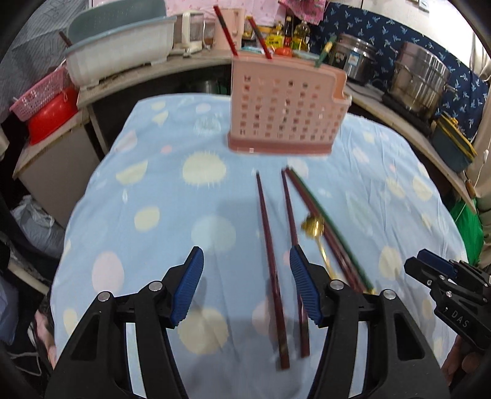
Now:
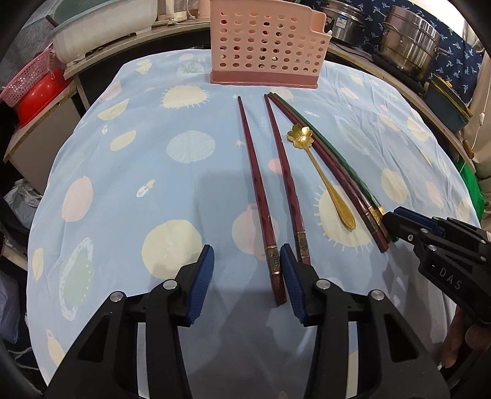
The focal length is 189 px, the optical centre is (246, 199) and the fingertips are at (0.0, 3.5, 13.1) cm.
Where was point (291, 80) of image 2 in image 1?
[307, 149]
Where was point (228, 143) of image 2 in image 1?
[247, 232]
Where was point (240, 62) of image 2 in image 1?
[259, 131]
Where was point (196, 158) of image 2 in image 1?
[219, 248]
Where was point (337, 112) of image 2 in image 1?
[348, 186]
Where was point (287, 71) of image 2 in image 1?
[305, 140]
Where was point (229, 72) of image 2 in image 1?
[248, 141]
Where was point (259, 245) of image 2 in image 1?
[273, 329]
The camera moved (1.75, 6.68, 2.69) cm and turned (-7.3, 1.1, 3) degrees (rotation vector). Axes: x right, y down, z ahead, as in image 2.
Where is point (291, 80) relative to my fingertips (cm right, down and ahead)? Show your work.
In image 1: (307, 149)
Lens distortion: too large to triangulate
Depth by eye ≈ 25.6 cm
Right of the camera ≈ 7.3 cm
Down from the camera ≈ -19.1 cm
From the fingertips = (right, down, depth) − fingertips = (7.3, -19.1, 25.6) − (0.0, 3.5, 13.1) = (7.3, -22.6, 12.5) cm
Between the fingers? no
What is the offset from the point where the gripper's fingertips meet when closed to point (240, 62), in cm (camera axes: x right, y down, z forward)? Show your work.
In image 1: (259, 131)
Lens distortion: too large to triangulate
Depth by eye ≈ 22.3 cm
Right of the camera ≈ -0.9 cm
Down from the camera ≈ -20.0 cm
From the fingertips = (right, down, depth) − fingertips = (-0.9, -20.0, 22.3) − (0.0, 3.5, 13.1) = (-0.9, -23.5, 9.2) cm
Between the fingers? no
